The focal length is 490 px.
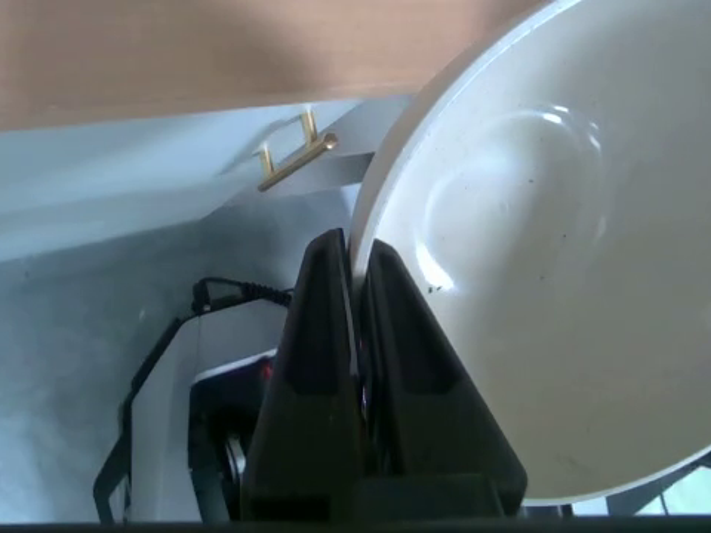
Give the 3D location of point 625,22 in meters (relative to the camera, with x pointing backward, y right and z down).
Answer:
(-0.136, 0.072, -0.066)

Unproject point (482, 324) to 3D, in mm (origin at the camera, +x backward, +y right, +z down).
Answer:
(-180, 46, 21)

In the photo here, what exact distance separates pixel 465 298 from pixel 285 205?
868 millimetres

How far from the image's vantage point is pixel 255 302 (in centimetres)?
80.9

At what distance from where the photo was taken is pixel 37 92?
0.525 ft

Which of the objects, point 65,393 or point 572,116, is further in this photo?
point 65,393

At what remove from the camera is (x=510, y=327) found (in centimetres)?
18.2

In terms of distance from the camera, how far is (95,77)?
6.71 inches

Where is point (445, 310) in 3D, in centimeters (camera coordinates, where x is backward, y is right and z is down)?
(-17.5, 3.1, 1.6)

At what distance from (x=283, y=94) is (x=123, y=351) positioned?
2.601ft

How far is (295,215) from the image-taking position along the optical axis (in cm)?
101.9

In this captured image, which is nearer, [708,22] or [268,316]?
[708,22]

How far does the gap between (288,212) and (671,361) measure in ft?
2.920

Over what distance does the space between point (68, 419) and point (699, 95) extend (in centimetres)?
95.8

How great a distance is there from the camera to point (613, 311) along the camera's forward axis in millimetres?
179

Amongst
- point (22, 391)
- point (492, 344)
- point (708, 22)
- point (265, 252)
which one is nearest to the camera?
point (708, 22)

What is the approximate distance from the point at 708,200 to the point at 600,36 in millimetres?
69

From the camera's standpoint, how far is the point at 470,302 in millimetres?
179

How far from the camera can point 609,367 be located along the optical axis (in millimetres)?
174

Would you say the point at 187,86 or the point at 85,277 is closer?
the point at 187,86

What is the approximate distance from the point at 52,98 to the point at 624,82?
0.189 meters

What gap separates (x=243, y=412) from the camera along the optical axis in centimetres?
75.0

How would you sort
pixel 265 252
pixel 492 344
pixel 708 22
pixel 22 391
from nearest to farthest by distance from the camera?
pixel 708 22 < pixel 492 344 < pixel 22 391 < pixel 265 252
